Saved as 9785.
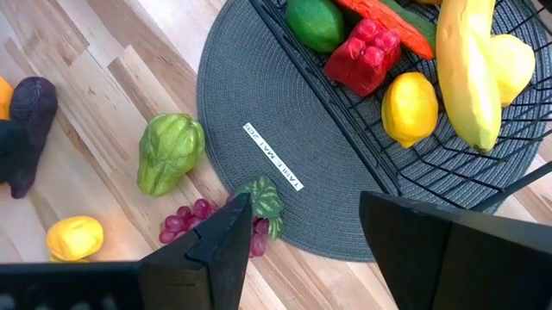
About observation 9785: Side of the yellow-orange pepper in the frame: left.
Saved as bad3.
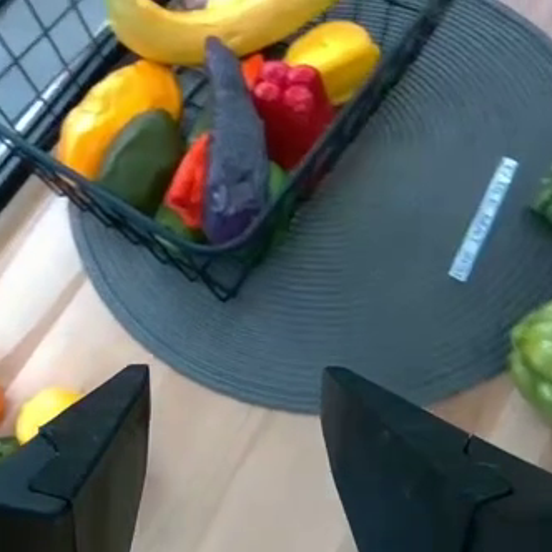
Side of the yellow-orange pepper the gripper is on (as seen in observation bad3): right
